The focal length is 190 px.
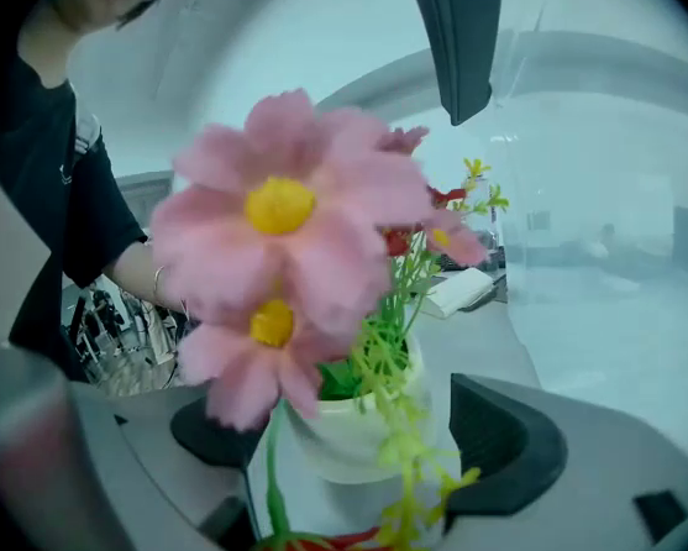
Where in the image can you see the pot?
(337, 445)

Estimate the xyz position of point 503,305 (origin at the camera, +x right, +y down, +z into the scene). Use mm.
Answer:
(261, 48, 243)

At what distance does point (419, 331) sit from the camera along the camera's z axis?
0.25m

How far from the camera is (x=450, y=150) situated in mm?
573

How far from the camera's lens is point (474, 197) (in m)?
0.30

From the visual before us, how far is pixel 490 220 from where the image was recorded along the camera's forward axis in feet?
1.03

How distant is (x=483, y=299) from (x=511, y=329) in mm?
84

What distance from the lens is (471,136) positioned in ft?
1.68

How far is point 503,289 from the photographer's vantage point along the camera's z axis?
0.923ft

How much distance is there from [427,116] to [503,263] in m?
0.64

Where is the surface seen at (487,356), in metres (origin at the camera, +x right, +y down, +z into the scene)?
(0.165, 0.093, 0.170)

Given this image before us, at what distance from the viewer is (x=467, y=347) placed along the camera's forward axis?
194 millimetres

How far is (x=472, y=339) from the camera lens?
20.4cm

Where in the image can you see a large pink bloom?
[283, 226]
